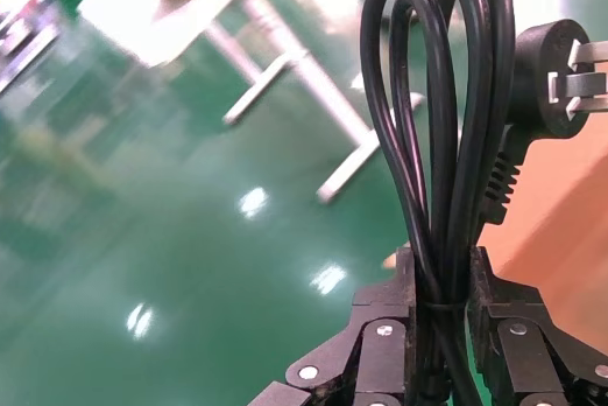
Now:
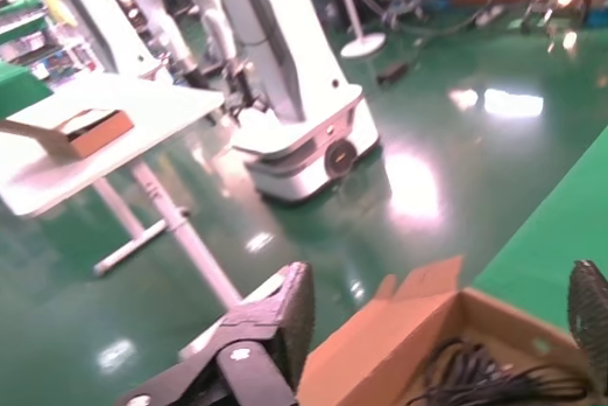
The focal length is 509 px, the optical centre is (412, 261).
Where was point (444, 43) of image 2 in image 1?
out of view
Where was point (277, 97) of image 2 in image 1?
out of view
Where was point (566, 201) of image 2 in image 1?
out of view
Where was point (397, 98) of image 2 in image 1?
out of view
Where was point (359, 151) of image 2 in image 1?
out of view
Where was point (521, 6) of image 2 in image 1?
out of view
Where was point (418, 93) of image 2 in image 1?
out of view
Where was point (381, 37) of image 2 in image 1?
out of view
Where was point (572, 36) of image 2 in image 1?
out of view
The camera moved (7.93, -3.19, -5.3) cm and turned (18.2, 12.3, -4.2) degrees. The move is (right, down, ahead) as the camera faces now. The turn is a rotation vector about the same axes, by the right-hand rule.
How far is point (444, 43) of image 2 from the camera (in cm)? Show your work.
Same point in image 1: out of view, so can't triangulate
Estimated depth ≈ 337.0 cm
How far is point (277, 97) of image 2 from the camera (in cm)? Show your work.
Same point in image 1: out of view, so can't triangulate
Estimated depth ≈ 219.6 cm
